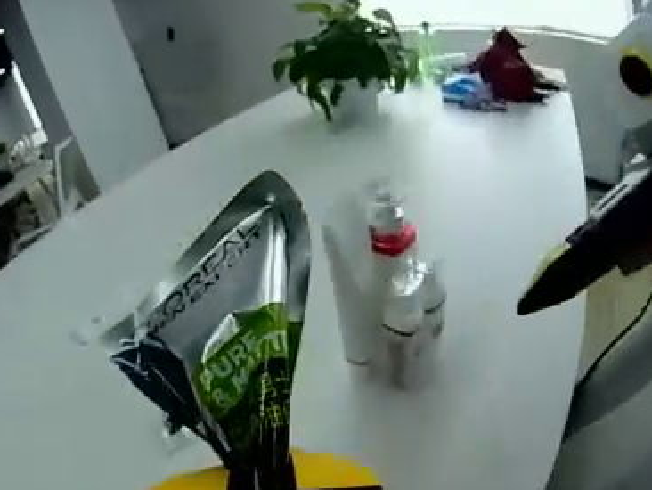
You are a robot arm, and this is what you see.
need distance the potted plant seen at [346, 50] to the point at [36, 357]
Give it in inches. Answer: around 36.7 in
need distance the white table seen at [34, 407] to the white tube seen at [348, 291]
Give it in inches. Answer: around 17.4 in
need distance the point at [114, 13] to the green sachet seen at [248, 367]
Give it in inches. Answer: around 127.3 in
need distance the point at [77, 109] to the point at [214, 95]
Give it in inches. Answer: around 48.9 in
need distance the point at [57, 168] to the point at [186, 191]
Give it in inches. Answer: around 42.6 in
